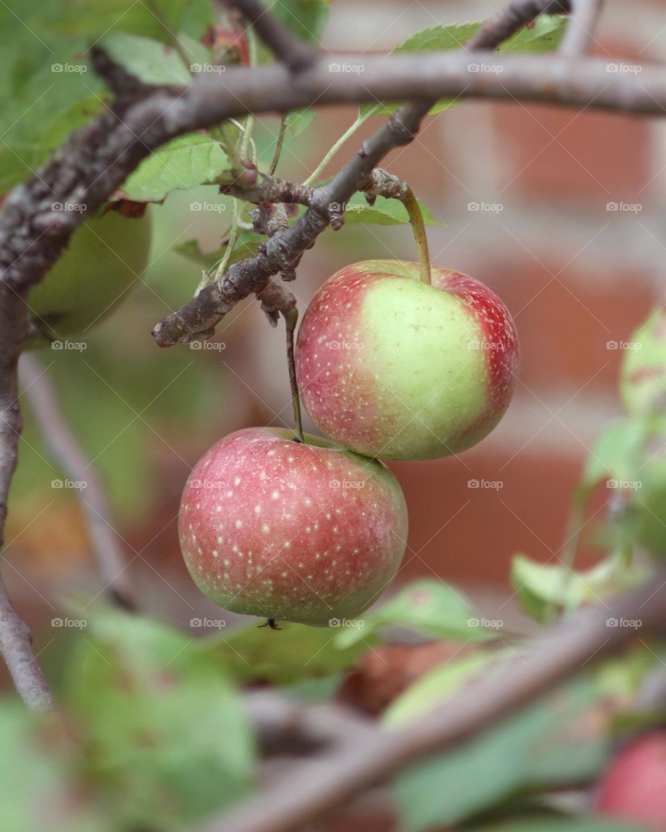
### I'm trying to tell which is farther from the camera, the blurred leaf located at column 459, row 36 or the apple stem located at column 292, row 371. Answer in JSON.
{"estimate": "apple stem"}

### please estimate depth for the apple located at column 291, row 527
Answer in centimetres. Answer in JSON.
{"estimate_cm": 45.1}

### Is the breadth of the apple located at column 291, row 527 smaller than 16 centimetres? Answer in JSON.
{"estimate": true}

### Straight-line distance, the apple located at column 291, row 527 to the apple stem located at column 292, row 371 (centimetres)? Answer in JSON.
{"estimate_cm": 6.5}

